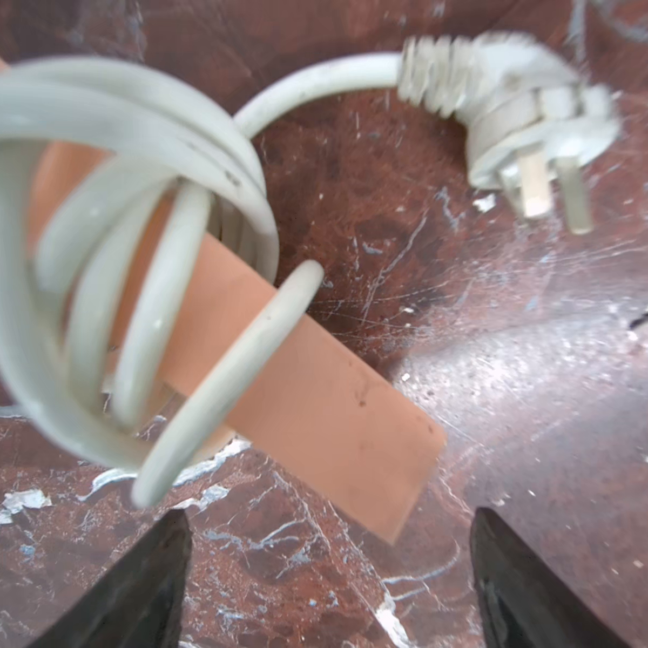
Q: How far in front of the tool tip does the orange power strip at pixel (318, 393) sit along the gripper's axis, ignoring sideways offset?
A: about 0.009 m
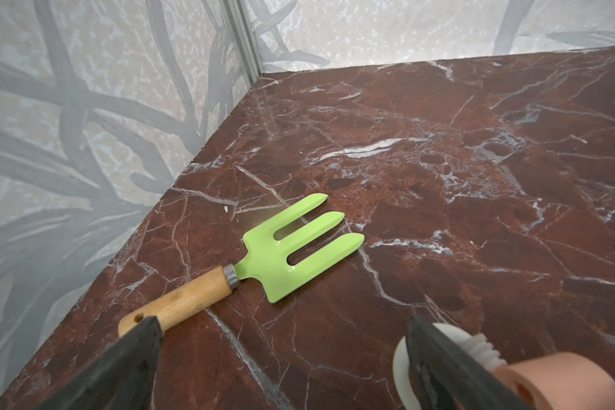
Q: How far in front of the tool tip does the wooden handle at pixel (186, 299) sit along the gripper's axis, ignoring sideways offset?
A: about 0.065 m
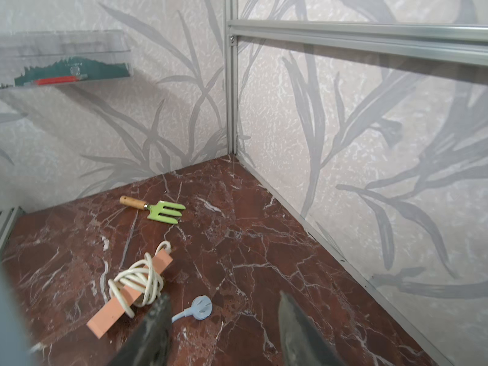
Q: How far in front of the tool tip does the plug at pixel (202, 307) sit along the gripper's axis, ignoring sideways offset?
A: about 0.191 m
